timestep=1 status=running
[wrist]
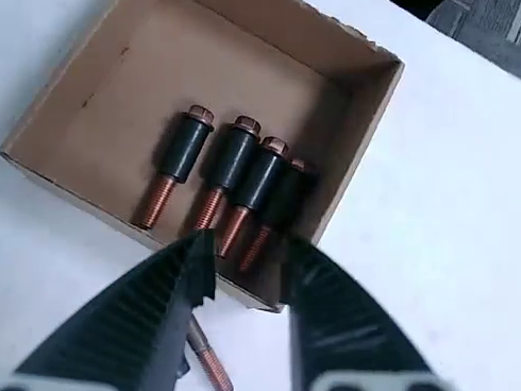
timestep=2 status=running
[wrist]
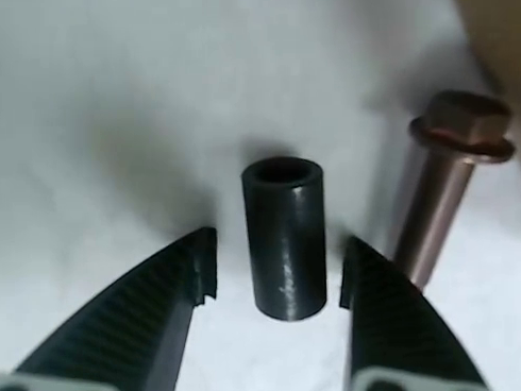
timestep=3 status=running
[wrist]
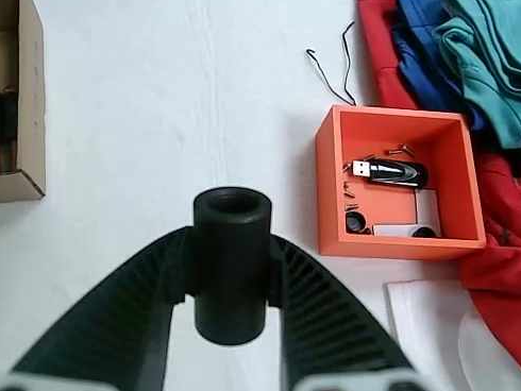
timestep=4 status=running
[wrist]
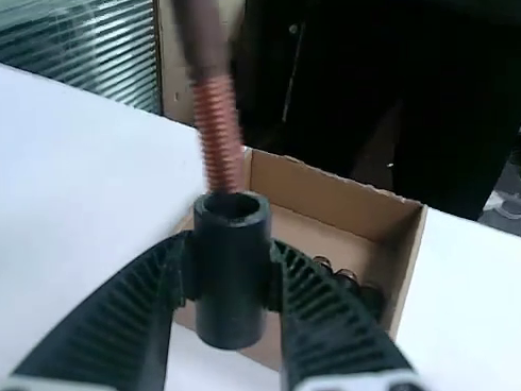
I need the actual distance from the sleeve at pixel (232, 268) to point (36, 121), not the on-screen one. 45.8 cm
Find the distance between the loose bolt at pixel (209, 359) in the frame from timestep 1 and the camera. 25.8 cm
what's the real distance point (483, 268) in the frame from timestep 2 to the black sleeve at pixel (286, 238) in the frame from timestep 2 5.8 cm
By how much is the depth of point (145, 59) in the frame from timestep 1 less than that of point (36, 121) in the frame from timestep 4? 21.7 cm
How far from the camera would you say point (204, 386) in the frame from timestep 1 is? 26.4 cm
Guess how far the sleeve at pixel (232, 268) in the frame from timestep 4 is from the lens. 12.7 cm
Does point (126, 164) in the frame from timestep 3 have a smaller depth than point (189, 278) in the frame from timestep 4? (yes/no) no
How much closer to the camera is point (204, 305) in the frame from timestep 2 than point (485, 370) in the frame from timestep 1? 16.4 cm
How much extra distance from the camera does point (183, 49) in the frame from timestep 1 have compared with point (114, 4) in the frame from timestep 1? 5.3 cm
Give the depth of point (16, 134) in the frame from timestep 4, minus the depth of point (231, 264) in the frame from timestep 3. 35.9 cm
